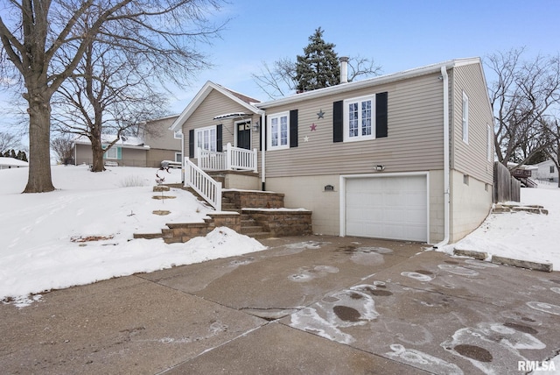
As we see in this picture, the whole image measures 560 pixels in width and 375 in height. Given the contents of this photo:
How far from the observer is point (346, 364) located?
2395 mm

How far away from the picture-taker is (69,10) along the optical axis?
852 centimetres

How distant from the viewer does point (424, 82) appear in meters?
8.53

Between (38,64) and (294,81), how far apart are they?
18568mm

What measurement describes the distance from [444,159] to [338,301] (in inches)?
238

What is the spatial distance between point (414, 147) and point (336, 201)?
112 inches

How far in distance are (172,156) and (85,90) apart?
11.8 m

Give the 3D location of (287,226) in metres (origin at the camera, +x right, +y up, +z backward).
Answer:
(0.23, -1.20, -9.60)

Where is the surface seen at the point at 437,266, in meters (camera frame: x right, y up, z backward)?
(2.94, -1.47, -5.78)

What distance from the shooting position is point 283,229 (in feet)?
31.1

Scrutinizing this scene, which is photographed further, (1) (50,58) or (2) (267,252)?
(1) (50,58)

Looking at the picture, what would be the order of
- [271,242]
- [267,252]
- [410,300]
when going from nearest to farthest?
[410,300] → [267,252] → [271,242]

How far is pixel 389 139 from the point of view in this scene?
9078mm

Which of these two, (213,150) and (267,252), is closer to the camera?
(267,252)

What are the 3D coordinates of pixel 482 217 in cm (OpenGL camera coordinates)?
(760, -113, -1165)

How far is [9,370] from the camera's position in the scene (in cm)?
229

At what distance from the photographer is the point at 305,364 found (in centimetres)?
239

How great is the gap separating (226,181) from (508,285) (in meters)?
8.27

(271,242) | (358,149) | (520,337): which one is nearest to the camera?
(520,337)

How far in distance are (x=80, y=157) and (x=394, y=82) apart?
27.4 meters

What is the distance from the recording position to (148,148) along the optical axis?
2825 cm

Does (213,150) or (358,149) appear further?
(213,150)

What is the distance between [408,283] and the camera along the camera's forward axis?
4.62 meters
